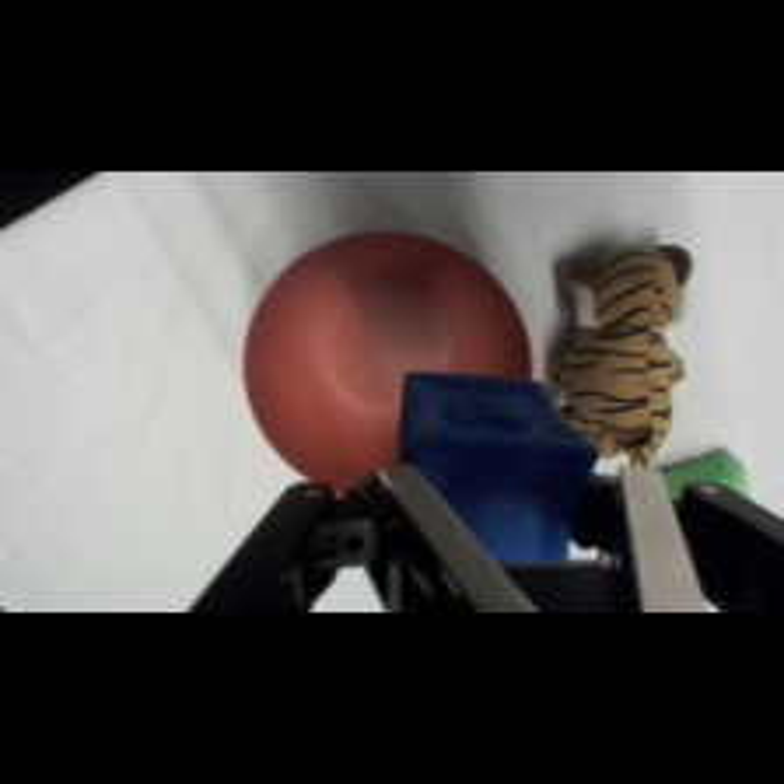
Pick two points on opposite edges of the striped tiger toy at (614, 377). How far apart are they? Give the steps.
True size: about 12.5 cm
Edges: (603, 458), (634, 247)
Size in pixels = sqrt((634 - 603)^2 + (458 - 247)^2) = 213 px
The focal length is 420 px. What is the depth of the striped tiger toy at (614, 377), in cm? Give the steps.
Depth = focal length * true size / size in pixels = 420 * 12.5 / 213 = 24.6 cm
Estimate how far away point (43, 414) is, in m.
0.334
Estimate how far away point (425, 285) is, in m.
0.286
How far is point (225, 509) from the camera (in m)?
0.366
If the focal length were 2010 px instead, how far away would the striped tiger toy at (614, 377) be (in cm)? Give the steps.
Depth = focal length * true size / size in pixels = 2010 * 12.5 / 213 = 118.0 cm
